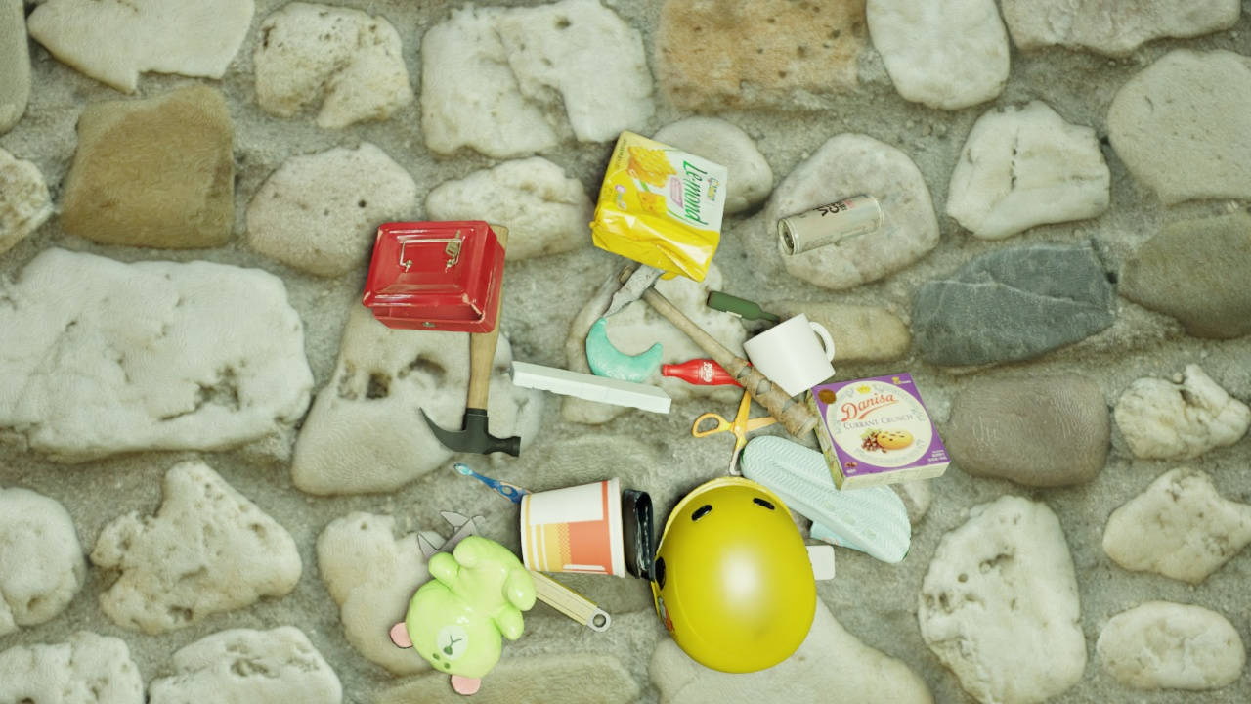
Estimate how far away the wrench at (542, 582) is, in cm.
116.5
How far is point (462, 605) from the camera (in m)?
1.054
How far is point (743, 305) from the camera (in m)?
1.215
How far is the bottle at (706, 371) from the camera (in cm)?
120.6
